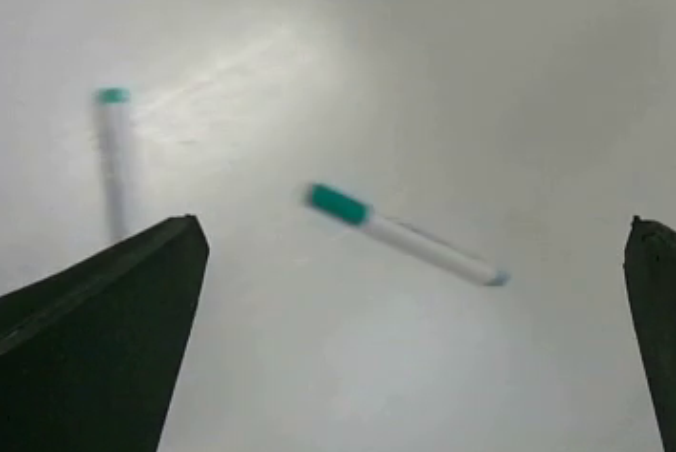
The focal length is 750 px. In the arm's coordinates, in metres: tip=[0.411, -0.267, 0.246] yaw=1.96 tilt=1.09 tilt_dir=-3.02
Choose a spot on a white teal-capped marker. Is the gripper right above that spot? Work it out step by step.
White teal-capped marker: pixel (326, 199)
Where the gripper would land: (207, 248)
Error right in the picture ≈ 0.057 m
Error up in the picture ≈ 0.025 m
Picture right, in the arm's axes = (cos(yaw), sin(yaw)) = (cos(1.96), sin(1.96)) = (-0.379, 0.925)
Picture up, in the arm's axes = (-sin(yaw), cos(yaw)) = (-0.925, -0.379)
Move = error right × picture right + error up × picture up = 0.057 × (-0.379, 0.925) + 0.025 × (-0.925, -0.379) = (-0.045, 0.043) m
New position = tip + move = (0.411, -0.267) + (-0.045, 0.043) = (0.366, -0.224) m
Distance to move = √((-0.045)² + 0.043²) = 0.062 m
Lined up (within 0.02 m)? 0.062 ≥ 0.02, so no
